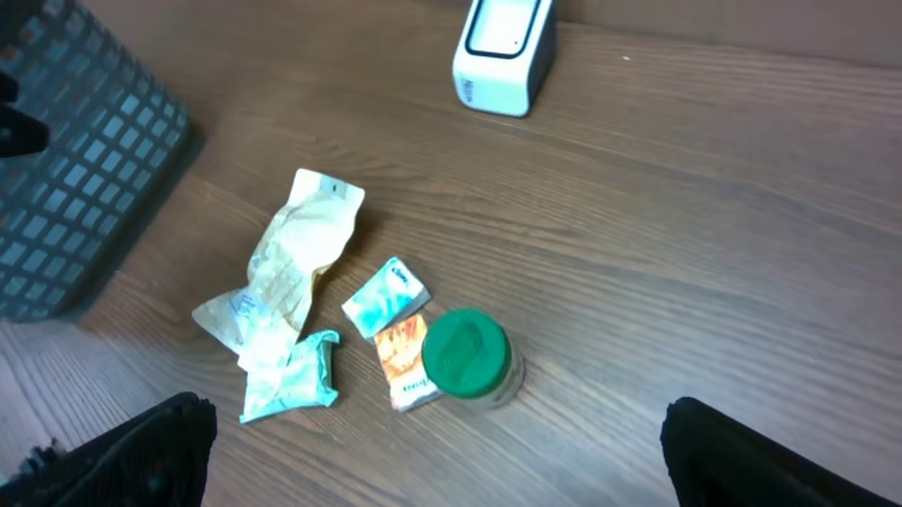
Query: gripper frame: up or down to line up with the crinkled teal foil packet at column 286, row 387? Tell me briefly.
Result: Go down.
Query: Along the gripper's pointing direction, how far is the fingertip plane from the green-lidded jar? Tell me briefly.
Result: Still 20.2 centimeters.
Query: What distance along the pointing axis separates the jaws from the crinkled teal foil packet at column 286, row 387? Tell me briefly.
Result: 27.6 centimeters or so.
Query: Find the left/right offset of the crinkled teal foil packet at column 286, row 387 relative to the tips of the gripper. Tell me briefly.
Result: Maybe 15.8 centimeters left.
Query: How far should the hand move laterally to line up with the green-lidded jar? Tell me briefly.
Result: 1.7 centimeters right, more or less.
